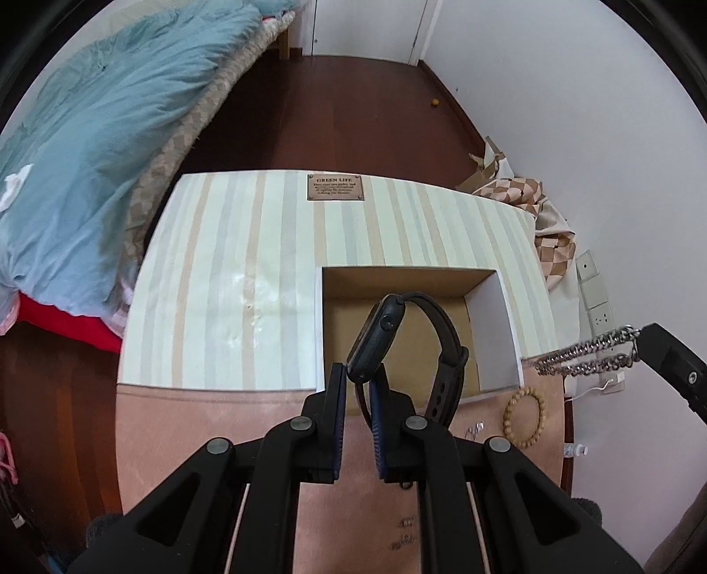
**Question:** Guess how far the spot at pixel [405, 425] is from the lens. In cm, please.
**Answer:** The spot at pixel [405, 425] sits about 7.8 cm away.

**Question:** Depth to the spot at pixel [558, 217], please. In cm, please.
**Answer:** Depth: 66.7 cm.

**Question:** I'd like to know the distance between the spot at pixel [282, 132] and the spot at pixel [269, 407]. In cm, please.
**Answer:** Roughly 116.9 cm.

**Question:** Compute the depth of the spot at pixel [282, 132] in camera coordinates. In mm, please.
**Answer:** 1009 mm from the camera.

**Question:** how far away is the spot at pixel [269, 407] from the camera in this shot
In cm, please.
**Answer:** I'd estimate 23.7 cm.

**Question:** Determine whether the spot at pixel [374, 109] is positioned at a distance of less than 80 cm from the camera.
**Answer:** no

